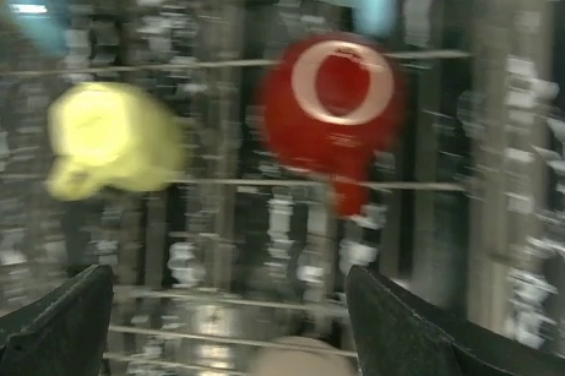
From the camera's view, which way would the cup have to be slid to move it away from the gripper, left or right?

right

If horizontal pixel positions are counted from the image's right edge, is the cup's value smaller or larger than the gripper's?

smaller

